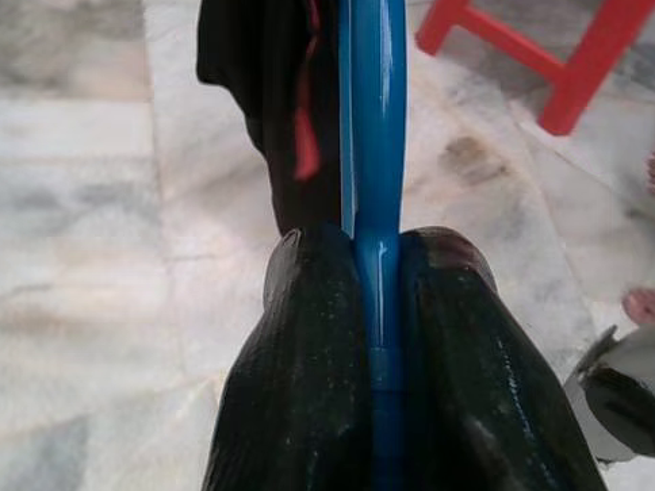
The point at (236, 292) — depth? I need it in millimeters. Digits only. 826
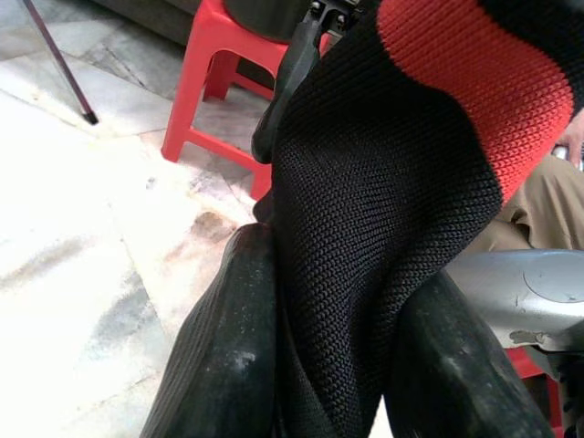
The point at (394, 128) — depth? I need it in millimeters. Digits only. 66
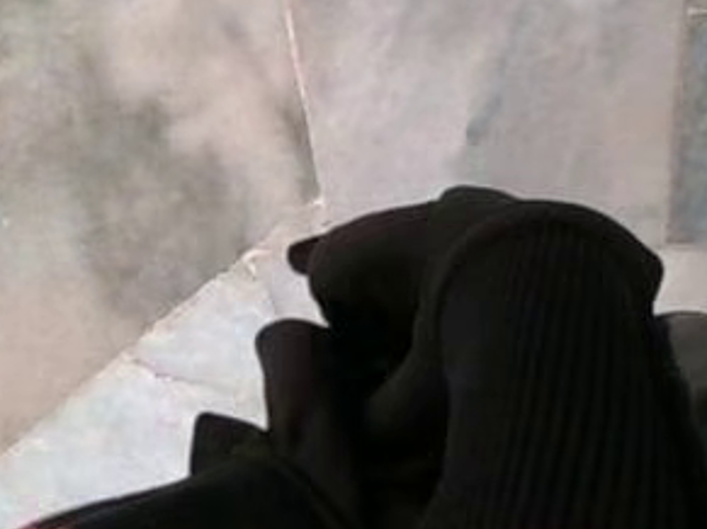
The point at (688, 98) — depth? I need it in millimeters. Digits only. 661
